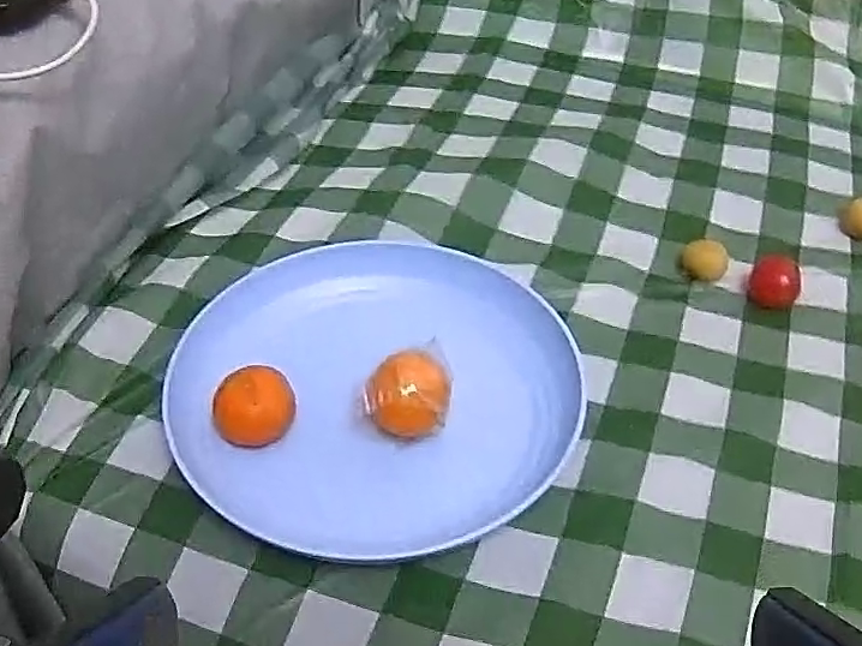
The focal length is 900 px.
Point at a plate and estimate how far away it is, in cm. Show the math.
Position in the image: (474, 509)
Endpoints: (161, 407), (586, 398)
Size in pixels = √((586 - 161)² + (407 - 398)²) = 425 px
Physical size ≈ 19.8 cm
Depth = focal length × physical size / size in pixels = 900 × 19.8 / 425 = 41.9 cm
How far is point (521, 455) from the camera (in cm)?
40.8
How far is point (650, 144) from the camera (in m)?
0.596
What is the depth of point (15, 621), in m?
0.340
